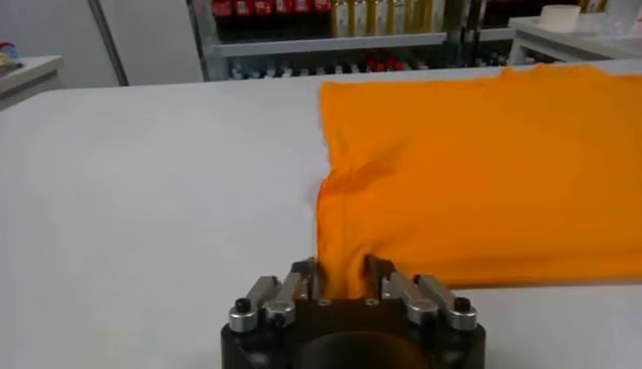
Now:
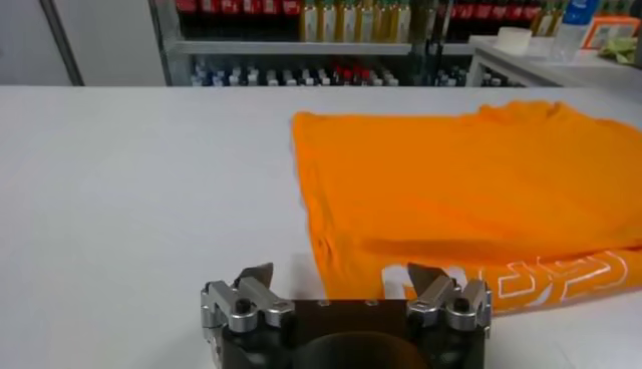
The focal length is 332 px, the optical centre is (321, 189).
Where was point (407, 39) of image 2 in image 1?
[442, 28]
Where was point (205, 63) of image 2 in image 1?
[241, 66]
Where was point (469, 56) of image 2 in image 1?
[510, 41]
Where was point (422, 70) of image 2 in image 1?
[458, 60]
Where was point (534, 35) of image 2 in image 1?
[583, 12]
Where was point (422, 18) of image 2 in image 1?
[457, 4]
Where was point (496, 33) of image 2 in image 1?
[538, 13]
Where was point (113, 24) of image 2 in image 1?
[158, 35]
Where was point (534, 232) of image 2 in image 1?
[578, 200]
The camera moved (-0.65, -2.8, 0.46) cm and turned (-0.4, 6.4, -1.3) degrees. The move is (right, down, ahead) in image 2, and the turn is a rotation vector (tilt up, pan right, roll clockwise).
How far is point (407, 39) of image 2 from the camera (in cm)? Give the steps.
In image 1: (442, 28)
Lens distortion: small
Corrected for the turn = (442, 28) rotated by (0.4, -6.4, 1.3) degrees = (405, 33)
Disparity in y = 33 - 39 = -6 px, too small to triangulate
Depth by eye: about 128.2 cm
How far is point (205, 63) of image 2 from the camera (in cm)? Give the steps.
In image 1: (241, 66)
Lens distortion: small
Corrected for the turn = (241, 66) rotated by (0.4, -6.4, 1.3) degrees = (203, 57)
Disparity in y = 57 - 63 = -6 px, too small to triangulate
Depth by eye: about 143.7 cm
